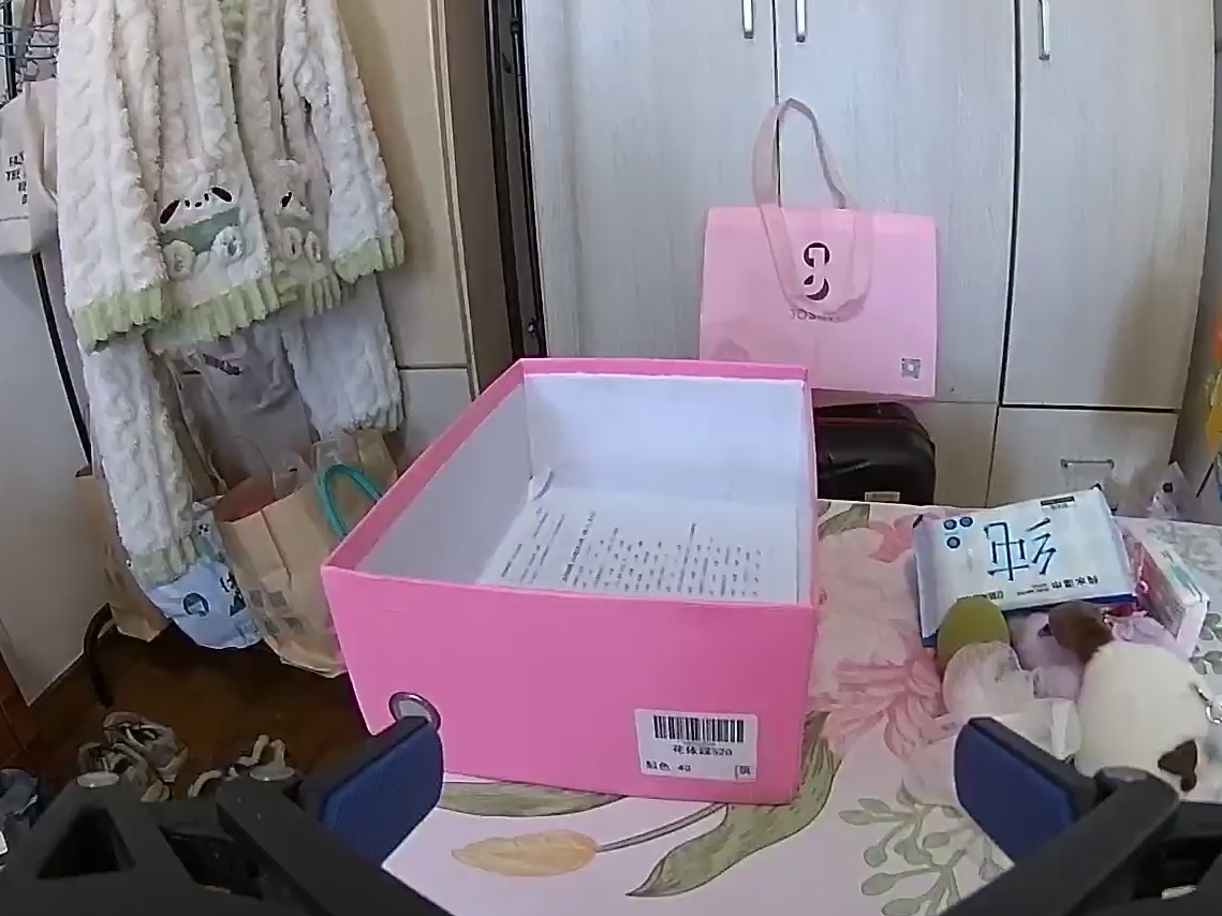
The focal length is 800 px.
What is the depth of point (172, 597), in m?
1.158
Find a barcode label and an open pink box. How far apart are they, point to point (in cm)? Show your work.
Barcode label: pixel (695, 740), depth ≈ 32.1 cm
Open pink box: pixel (575, 670), depth ≈ 31.0 cm
Difference in the image plane ≈ 5.6 cm
Depth difference = 32.1 - 31.0 = 1.1 cm
Straight-line distance = sqrt(difference in the image plane^2 + depth difference^2) = sqrt(5.6^2 + 1.1^2) = 5.7 cm
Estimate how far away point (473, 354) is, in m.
1.311
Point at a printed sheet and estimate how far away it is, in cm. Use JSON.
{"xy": [661, 552], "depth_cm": 52.3}
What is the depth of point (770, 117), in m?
1.000
